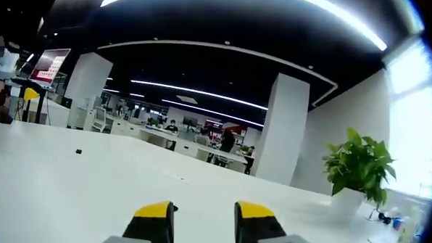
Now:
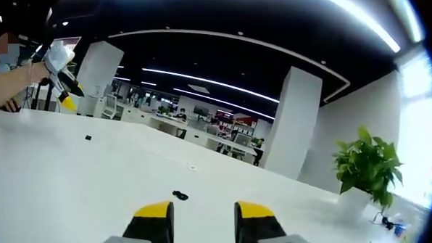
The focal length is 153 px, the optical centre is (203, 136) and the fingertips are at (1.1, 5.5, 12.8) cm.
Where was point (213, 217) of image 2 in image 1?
[207, 225]
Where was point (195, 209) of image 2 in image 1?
[188, 217]
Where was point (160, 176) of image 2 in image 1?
[151, 186]
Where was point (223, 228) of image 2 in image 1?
[218, 234]
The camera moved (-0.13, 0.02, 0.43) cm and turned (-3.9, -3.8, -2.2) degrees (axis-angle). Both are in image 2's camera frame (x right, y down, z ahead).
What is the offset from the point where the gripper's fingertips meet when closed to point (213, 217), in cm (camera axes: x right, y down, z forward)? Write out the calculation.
Match in image 1: (207, 225)
Lens distortion: too large to triangulate
Depth ≈ 25.0 cm
Right of the camera ≈ 1.7 cm
Down from the camera ≈ 14.8 cm
Offset = (right, down, depth) - fingertips = (1.7, 14.8, 25.0) - (1.1, 5.5, 12.8) = (0.6, 9.3, 12.2) cm
If I closed now, would that point be between the fingertips? no
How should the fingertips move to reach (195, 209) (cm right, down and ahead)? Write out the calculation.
Match in image 1: (188, 217)
Lens distortion: too large to triangulate
Depth ≈ 26.3 cm
Right of the camera ≈ -1.6 cm
Down from the camera ≈ 13.6 cm
Offset = (right, down, depth) - fingertips = (-1.6, 13.6, 26.3) - (1.1, 5.5, 12.8) = (-2.7, 8.1, 13.5) cm
If I closed now, would that point be between the fingertips? no
